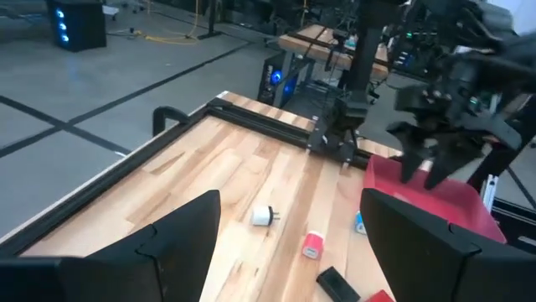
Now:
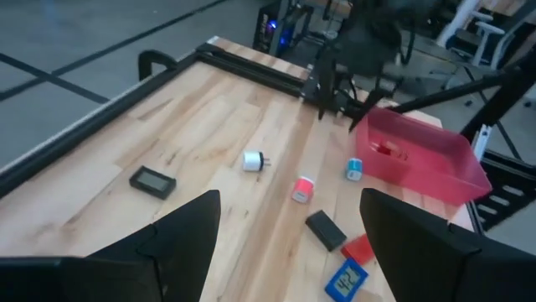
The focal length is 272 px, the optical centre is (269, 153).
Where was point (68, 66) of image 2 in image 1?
[84, 115]
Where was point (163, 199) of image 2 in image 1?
hidden
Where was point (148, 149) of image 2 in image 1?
[160, 204]
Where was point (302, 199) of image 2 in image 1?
[313, 255]
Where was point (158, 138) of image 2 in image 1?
[170, 193]
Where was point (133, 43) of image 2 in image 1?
[147, 92]
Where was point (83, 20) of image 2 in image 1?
[101, 73]
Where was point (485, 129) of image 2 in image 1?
[492, 179]
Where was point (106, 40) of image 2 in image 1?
[121, 91]
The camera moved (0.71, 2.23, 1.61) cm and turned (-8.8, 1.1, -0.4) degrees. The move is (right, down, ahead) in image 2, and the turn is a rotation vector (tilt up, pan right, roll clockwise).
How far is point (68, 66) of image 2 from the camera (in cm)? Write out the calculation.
In image 1: (84, 115)
Lens distortion: small
Corrected for the turn = (84, 115) rotated by (8.8, -1.1, 0.4) degrees = (70, 69)
Shift in y = 69 - 66 = 3 px, too small to triangulate
Depth: about 213.3 cm
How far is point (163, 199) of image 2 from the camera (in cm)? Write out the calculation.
In image 1: hidden, so can't triangulate
Depth: about 41.9 cm
